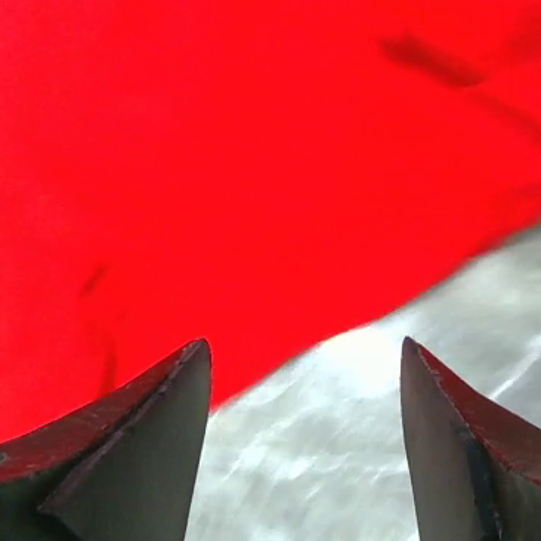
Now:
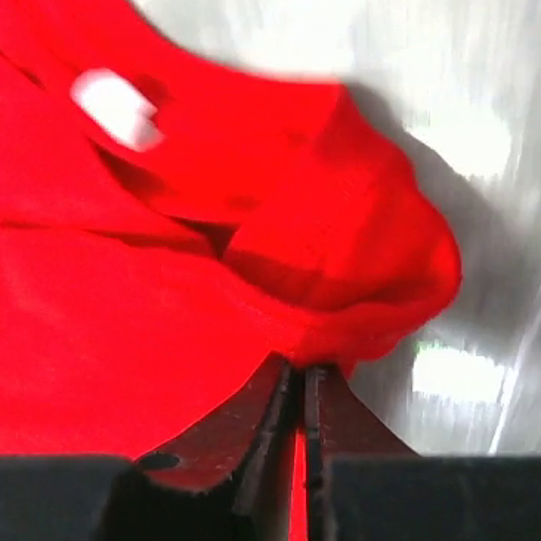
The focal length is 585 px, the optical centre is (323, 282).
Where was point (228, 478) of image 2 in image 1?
on the gripper
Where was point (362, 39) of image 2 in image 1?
out of view
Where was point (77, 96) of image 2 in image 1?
out of view
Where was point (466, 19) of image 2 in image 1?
out of view
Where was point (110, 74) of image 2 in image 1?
out of view
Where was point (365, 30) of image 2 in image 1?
out of view
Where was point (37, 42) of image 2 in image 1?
out of view
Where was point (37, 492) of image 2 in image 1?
on the gripper
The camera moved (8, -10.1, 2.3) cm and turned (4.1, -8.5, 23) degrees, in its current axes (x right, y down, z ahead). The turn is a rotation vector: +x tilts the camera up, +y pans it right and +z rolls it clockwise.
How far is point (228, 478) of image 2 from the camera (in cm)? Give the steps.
In image 1: it moves with the camera, so can't triangulate
Depth by eye ≈ 6.6 cm
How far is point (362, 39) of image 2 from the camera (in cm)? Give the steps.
In image 1: out of view, so can't triangulate
Depth by eye ≈ 15.6 cm
